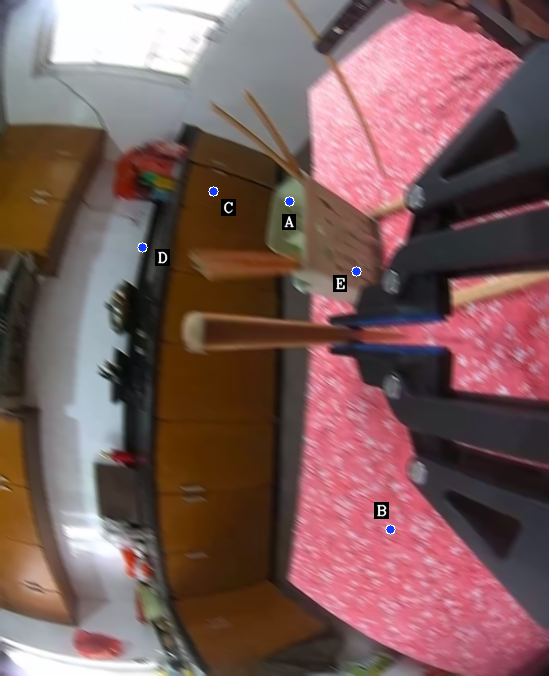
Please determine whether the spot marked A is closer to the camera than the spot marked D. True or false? true
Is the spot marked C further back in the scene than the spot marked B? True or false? true
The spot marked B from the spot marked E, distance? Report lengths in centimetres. 32.3 centimeters
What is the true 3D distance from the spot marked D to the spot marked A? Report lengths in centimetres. 181.5 centimeters
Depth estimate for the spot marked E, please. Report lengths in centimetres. 31.0 centimeters
